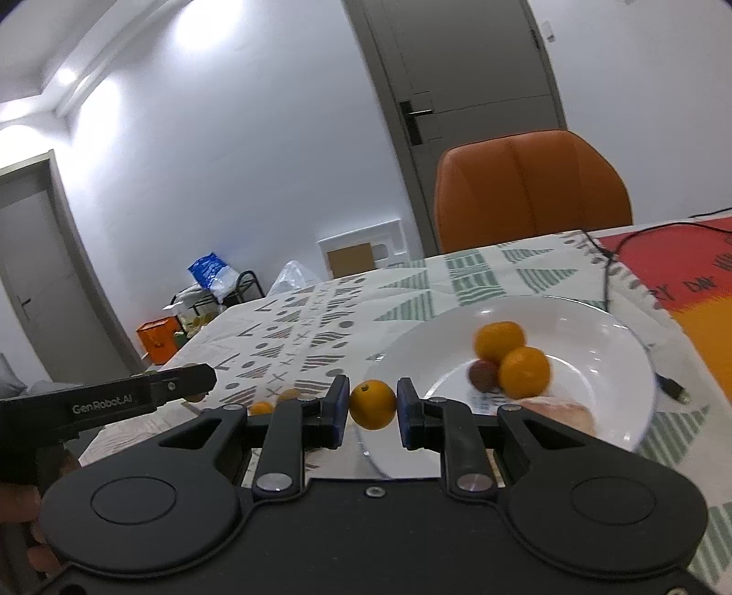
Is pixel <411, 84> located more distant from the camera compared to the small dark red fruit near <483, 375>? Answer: Yes
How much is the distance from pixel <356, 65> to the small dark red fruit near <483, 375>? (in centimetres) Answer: 167.9 cm
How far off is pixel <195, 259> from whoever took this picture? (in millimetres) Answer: 2013 mm
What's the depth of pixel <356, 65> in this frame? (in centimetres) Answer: 138.3 cm
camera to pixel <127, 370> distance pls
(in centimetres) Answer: 230.5 cm
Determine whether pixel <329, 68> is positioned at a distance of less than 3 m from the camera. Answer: Yes
